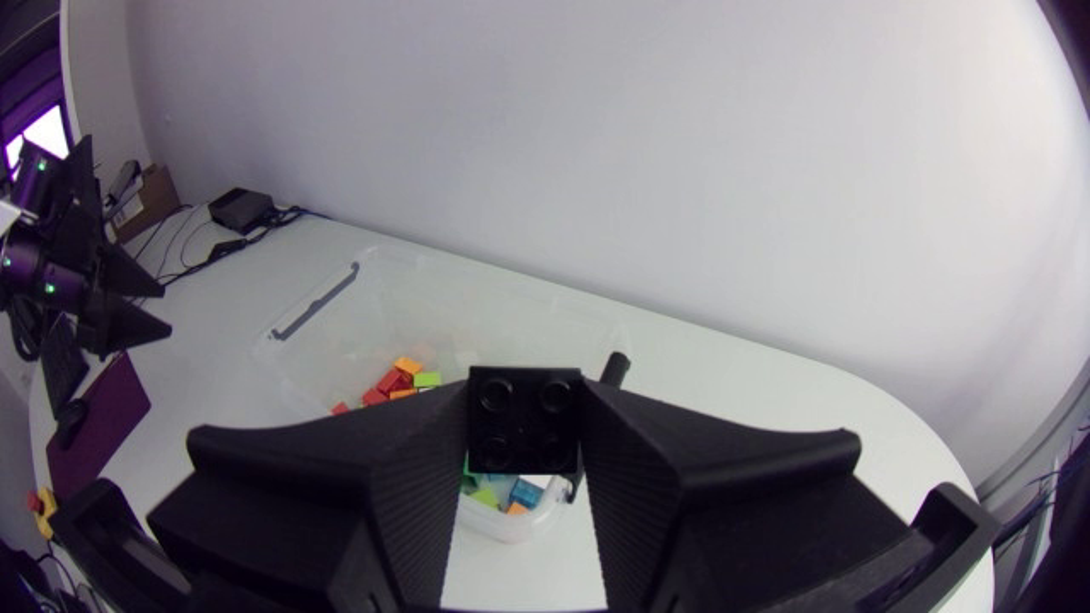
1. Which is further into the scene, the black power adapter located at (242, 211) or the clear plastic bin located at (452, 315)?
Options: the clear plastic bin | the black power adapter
the black power adapter
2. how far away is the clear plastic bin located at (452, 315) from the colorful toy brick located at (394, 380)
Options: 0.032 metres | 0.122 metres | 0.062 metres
0.122 metres
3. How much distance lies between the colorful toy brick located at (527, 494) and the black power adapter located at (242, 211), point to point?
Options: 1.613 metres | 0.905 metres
0.905 metres
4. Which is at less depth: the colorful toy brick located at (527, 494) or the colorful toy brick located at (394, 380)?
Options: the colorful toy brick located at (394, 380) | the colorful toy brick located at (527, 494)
the colorful toy brick located at (527, 494)
